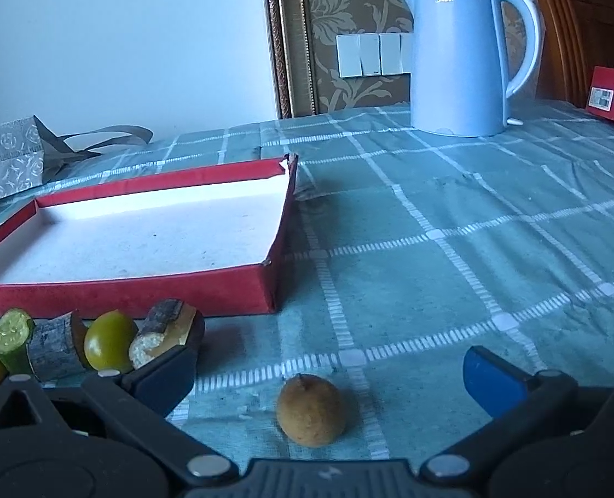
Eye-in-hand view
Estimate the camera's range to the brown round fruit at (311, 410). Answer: 15.1 cm.
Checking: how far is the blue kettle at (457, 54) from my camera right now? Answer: 49.0 cm.
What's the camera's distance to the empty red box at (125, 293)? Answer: 22.9 cm.
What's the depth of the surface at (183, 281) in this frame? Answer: 22.2 cm.
